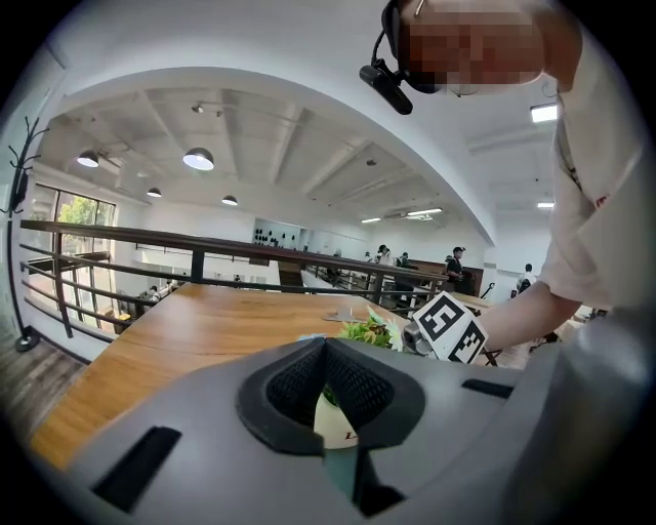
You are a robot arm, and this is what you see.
[INFO] the spot at (352, 231) depth (from camera): 6.05 metres
[INFO] the spot at (359, 319) depth (from camera): 0.59 metres
[INFO] the spot at (368, 292) depth (from camera): 1.22 metres
